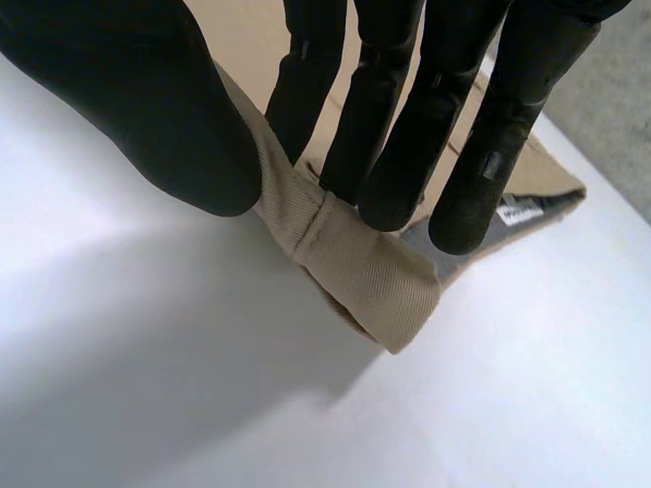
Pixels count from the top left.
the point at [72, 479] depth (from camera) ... 115 millimetres
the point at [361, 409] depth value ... 170 millimetres
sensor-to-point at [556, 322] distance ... 279 millimetres
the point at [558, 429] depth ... 222 millimetres
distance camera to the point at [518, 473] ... 192 millimetres
